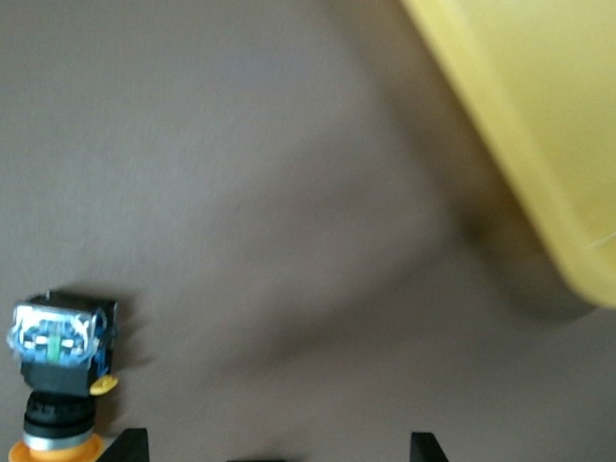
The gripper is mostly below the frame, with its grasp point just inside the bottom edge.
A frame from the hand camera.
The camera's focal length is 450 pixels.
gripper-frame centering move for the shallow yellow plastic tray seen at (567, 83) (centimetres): 12.9 to the right, 14.4 up
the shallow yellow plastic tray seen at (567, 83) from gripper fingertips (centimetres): 20.1
